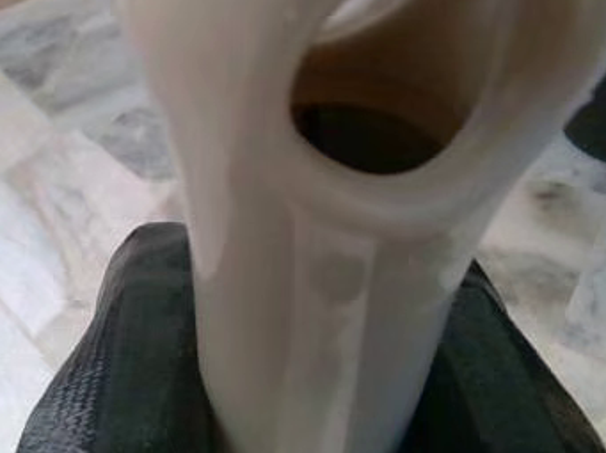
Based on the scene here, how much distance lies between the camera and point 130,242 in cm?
9.0

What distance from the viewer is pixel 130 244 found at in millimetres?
88

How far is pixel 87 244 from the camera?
3.581 feet

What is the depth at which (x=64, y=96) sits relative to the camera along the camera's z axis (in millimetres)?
1329

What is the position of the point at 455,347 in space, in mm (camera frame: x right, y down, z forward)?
(15, 12, 74)

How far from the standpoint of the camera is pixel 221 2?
0.053 m

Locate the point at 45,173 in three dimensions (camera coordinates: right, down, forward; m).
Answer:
(-0.441, -0.092, 1.202)

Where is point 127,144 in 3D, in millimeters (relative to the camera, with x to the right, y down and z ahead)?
(-305, -142, 1229)

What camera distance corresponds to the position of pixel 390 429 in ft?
0.215

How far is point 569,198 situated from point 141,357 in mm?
1094

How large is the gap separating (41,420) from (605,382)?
3.071 ft

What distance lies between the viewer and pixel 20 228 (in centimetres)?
112.4

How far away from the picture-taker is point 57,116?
1292 mm

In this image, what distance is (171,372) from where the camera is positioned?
6.5 centimetres

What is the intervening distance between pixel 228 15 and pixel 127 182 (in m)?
1.155

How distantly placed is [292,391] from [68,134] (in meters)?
1.285
